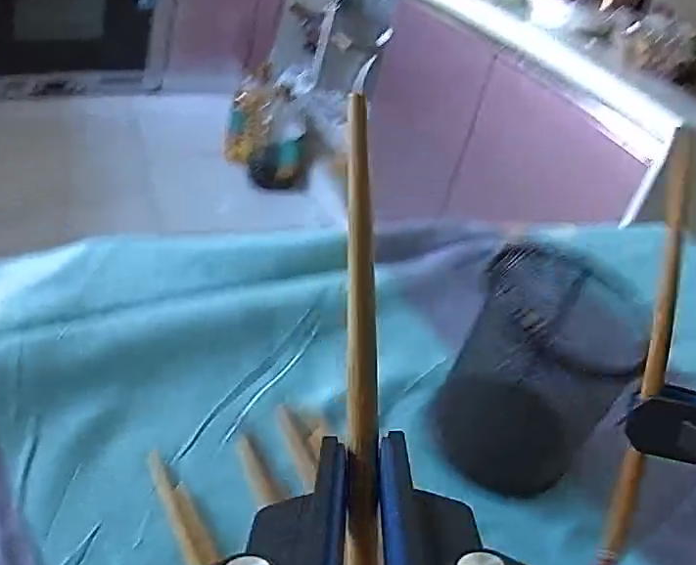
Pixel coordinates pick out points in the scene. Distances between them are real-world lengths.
The segment joining the spot at (x=29, y=128) and the spot at (x=645, y=260) has a length of 207.2 cm.
The distance from the camera to the spot at (x=29, y=128) is 192.2 cm.
distance from the spot at (x=163, y=212) to the spot at (x=295, y=455) is roughly 155.0 cm
The estimated depth of the spot at (x=645, y=260) from the camera is 52.9 cm.
The vector from the spot at (x=112, y=296) to the spot at (x=370, y=513) has a length of 23.8 cm.
The spot at (x=295, y=455) sits 27.4 cm from the camera.
Comparing the spot at (x=29, y=168) with the spot at (x=370, y=513), the nearer to the camera is the spot at (x=370, y=513).
